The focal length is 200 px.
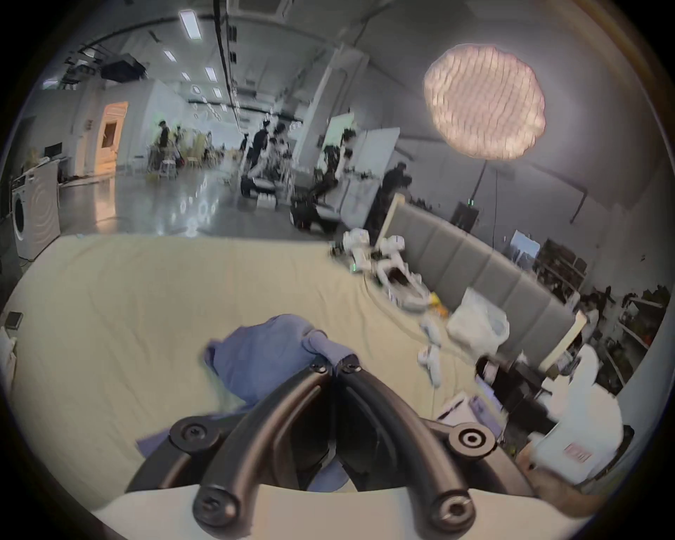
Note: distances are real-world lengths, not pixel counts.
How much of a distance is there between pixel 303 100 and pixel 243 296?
7353 millimetres

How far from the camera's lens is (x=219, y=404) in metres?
0.26

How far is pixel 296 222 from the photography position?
259.9 cm

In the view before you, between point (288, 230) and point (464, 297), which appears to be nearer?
point (464, 297)

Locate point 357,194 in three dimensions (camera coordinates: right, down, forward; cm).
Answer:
(31.4, -123.0, 307.9)

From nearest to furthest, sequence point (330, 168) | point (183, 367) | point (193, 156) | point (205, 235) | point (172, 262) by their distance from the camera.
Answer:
point (183, 367)
point (172, 262)
point (205, 235)
point (330, 168)
point (193, 156)

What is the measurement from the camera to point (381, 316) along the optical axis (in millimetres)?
661

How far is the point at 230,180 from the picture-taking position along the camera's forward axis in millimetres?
4141

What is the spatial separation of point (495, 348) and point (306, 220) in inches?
95.10

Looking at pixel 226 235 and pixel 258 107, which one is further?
pixel 258 107

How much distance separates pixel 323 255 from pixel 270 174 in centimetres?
340.7

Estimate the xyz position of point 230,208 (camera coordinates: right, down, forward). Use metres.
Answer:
(-1.634, -0.946, 2.667)

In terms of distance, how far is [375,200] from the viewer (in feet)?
8.83

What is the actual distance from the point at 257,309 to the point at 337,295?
287 millimetres

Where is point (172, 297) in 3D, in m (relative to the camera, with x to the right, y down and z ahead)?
(-0.447, 0.073, 0.415)

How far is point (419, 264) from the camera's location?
3.242 feet

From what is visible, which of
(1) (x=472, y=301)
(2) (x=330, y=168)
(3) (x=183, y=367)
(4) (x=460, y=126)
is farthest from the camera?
(2) (x=330, y=168)

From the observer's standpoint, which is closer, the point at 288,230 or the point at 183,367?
the point at 183,367

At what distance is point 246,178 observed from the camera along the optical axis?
3.25 m

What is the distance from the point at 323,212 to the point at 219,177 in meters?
3.86

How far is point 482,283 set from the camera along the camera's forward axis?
0.71 m

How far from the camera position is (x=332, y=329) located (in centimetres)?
53.9

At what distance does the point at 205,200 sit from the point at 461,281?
3554mm
